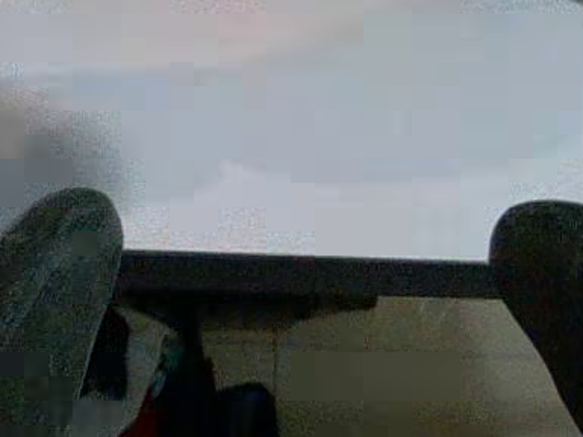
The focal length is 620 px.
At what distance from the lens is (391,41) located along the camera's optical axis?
1.074 feet

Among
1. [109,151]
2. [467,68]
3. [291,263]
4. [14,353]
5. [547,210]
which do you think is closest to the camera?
[14,353]

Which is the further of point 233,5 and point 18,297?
point 233,5

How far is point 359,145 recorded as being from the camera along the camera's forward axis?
241 mm

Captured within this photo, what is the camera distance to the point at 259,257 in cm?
19.0

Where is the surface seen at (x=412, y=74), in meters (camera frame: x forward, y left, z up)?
(0.293, -0.058, 0.069)

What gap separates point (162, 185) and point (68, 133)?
53 mm

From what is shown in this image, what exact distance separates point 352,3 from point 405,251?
23.3cm

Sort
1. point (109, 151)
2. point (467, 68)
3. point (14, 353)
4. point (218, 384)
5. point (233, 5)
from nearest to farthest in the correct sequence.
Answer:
point (14, 353), point (109, 151), point (467, 68), point (233, 5), point (218, 384)

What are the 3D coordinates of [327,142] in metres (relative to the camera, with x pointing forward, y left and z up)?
(0.242, -0.014, 0.030)

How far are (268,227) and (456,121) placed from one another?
106 mm

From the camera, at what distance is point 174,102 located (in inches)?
10.32

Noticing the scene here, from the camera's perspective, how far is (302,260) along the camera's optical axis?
0.191 meters

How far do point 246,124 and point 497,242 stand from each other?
16.2cm

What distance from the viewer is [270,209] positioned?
20.8 centimetres

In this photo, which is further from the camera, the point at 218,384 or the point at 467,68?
the point at 218,384

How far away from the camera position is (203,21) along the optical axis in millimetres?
338

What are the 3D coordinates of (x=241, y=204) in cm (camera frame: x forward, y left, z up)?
(20.9, 1.7, 0.5)

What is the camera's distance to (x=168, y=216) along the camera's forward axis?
0.202 meters

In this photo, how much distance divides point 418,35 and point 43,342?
305 mm

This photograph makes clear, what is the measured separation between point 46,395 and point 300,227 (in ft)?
0.439

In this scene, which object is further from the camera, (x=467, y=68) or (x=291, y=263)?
(x=467, y=68)

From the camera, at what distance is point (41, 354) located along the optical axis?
0.071 m
